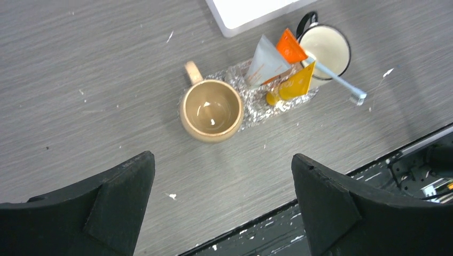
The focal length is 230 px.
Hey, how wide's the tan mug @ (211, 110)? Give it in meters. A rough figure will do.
Probably around 0.09 meters.
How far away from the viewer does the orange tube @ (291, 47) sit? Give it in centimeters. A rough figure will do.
Close to 30 centimeters.
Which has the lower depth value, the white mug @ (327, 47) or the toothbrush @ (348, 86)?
The toothbrush, it seems.
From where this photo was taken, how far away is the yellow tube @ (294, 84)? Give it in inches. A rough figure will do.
It's 13 inches away.
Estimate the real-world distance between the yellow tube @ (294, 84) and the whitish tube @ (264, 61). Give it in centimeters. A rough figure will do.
Somewhere around 6 centimeters.
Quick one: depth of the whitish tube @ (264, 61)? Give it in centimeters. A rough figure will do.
Somewhere near 30 centimeters.
